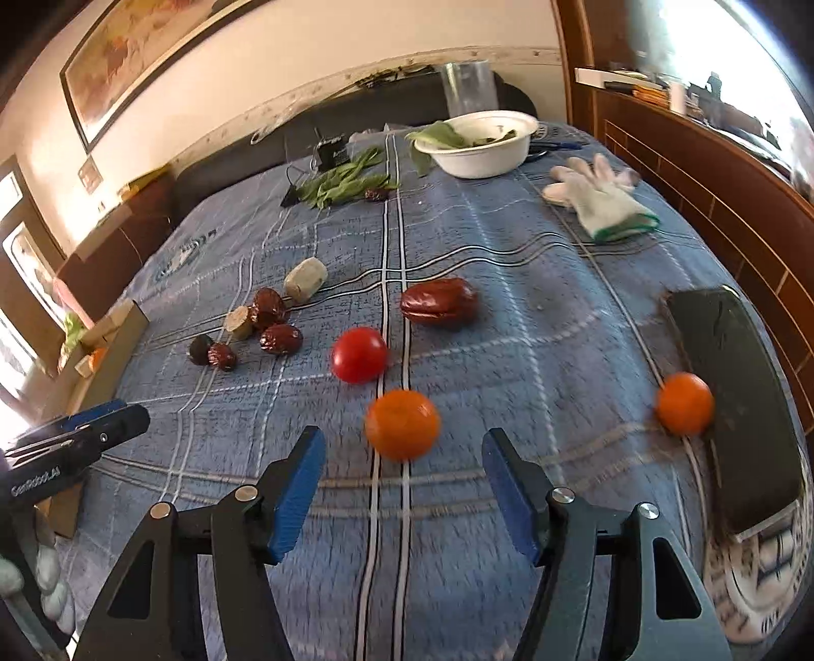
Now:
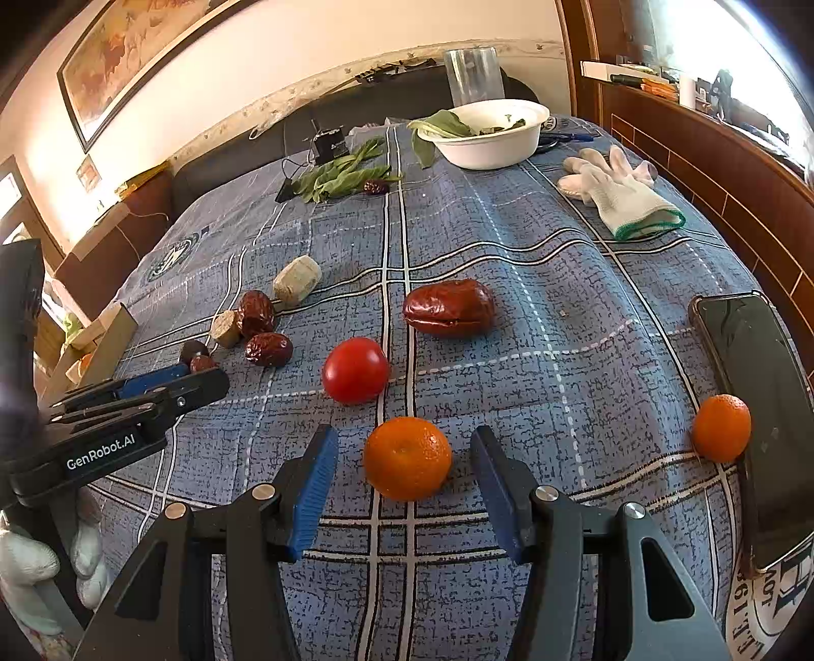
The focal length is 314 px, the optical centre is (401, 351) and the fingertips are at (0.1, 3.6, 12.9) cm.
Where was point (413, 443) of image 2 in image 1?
[408, 415]
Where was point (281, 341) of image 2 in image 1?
[293, 332]
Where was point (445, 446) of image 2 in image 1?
[435, 416]
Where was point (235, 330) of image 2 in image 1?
[249, 323]
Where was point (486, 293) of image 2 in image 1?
[471, 289]
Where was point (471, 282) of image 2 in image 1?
[458, 281]
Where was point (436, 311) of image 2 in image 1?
[428, 305]
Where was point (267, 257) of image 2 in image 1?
[276, 259]
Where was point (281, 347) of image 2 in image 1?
[293, 337]
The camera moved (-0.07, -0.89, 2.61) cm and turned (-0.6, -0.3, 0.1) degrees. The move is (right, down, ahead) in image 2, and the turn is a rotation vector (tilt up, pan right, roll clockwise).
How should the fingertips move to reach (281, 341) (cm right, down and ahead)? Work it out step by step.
In image 1: (293, 332)
Lens distortion: small
With the camera's turn undone = (293, 332) rotated by (0.6, 0.3, -0.1) degrees = (295, 329)
Disparity in x = 295 - 281 = 14 px
Pixels from centre = 295 - 401 = -106 px
Depth = (focal length * move right - pixels from centre * move ahead) / disparity = (314 * (-0.07) - (-106) * 2.61) / 14 = (-21.98 - (-276.66)) / 14 = 254.68 / 14 = 18.2 cm
Right of the camera ~ -7.4 cm
Down from the camera ~ -0.6 cm
From the fingertips = (right, down, depth) - fingertips = (-7.4, -0.6, 18.2) - (0.1, 3.6, 12.9) = (-7.5, -4.2, 5.3) cm
Between the fingers? no
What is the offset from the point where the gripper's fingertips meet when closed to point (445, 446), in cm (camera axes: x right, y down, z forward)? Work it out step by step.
In image 1: (435, 416)
Lens distortion: too large to triangulate
Estimated depth ~ 11.1 cm
Right of the camera = (x - centre x) * depth / focal length = (445 - 401) * 11.1 / 314 = 1.6 cm
Down from the camera = (y - centre y) * depth / focal length = (446 - 351) * 11.1 / 314 = 3.4 cm
From the fingertips = (right, down, depth) - fingertips = (1.6, 3.4, 11.1) - (0.1, 3.6, 12.9) = (1.5, -0.2, -1.8) cm
Between the fingers? yes
